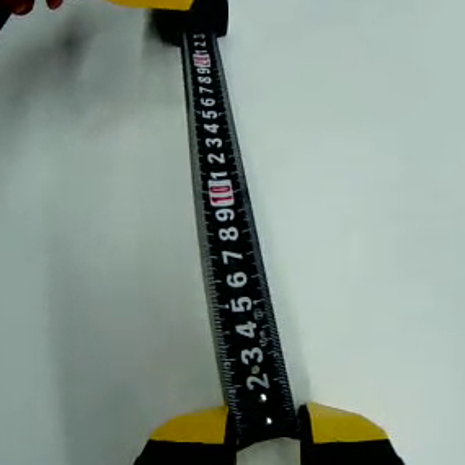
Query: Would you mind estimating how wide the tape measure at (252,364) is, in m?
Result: 0.021
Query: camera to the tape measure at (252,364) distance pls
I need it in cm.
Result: 11.1
